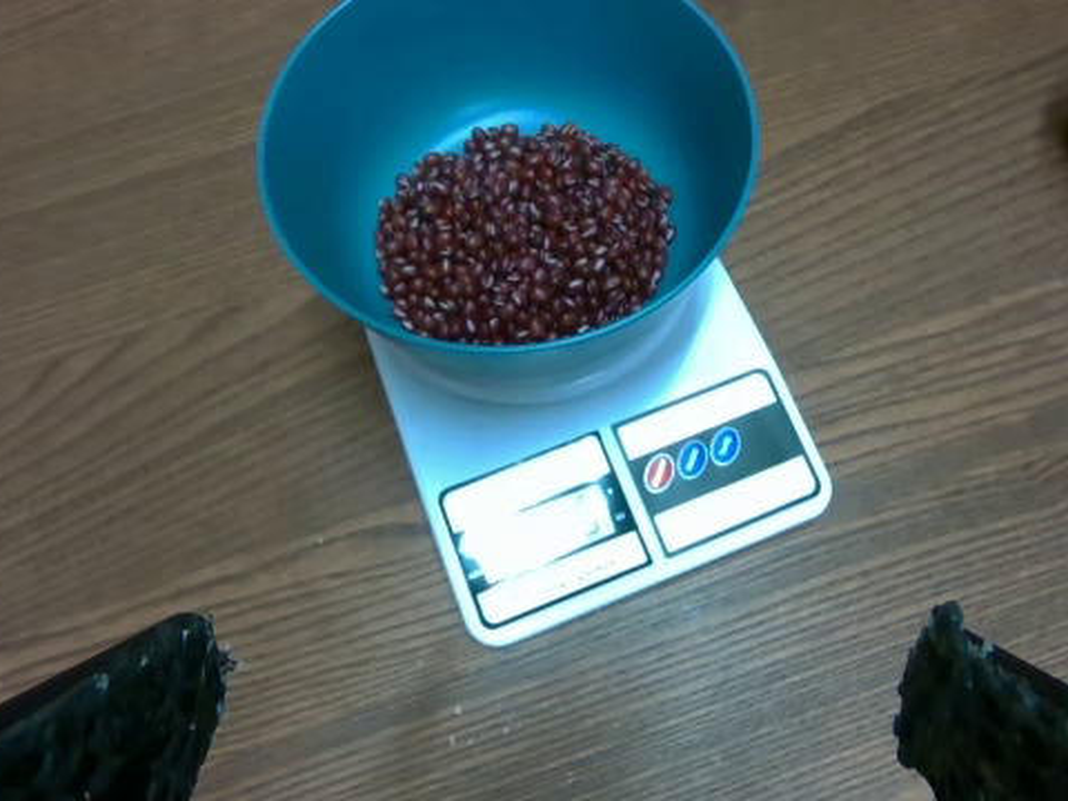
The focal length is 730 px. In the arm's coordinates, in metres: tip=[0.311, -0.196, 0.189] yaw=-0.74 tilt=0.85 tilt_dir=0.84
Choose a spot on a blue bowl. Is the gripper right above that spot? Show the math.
Blue bowl: at (410, 70)
Spot straight below the gripper: (576, 684)
Offset right in the picture ≈ -0.069 m
Offset up in the picture ≈ 0.228 m
Picture right, in the arm's axes = (cos(yaw), sin(yaw)) = (cos(-0.74), sin(-0.74)) = (0.738, -0.674)
Picture up, in the arm's axes = (-sin(yaw), cos(yaw)) = (0.674, 0.738)
Move = offset right × picture right + offset up × picture up = -0.069 × (0.738, -0.674) + 0.228 × (0.674, 0.738) = (0.103, 0.215) m
Target = tip + move = (0.311, -0.196) + (0.103, 0.215) = (0.414, 0.019) m
Distance to move = √(0.103² + 0.215²) = 0.238 m
Lined up (within 0.02 m)? 0.238 ≥ 0.02, so no
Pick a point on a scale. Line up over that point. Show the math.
Scale: at (608, 477)
Spot straight below the gripper: (576, 684)
Offset right in the picture ≈ 0.012 m
Offset up in the picture ≈ 0.076 m
Picture right, in the arm's axes = (cos(yaw), sin(yaw)) = (cos(-0.74), sin(-0.74)) = (0.738, -0.674)
Picture up, in the arm's axes = (-sin(yaw), cos(yaw)) = (0.674, 0.738)
Move = offset right × picture right + offset up × picture up = 0.012 × (0.738, -0.674) + 0.076 × (0.674, 0.738) = (0.060, 0.048) m
Target = tip + move = (0.311, -0.196) + (0.060, 0.048) = (0.371, -0.148) m
Distance to move = √(0.060² + 0.048²) = 0.077 m
Lined up before the move (within 0.02 m)? 0.077 ≥ 0.02, so no
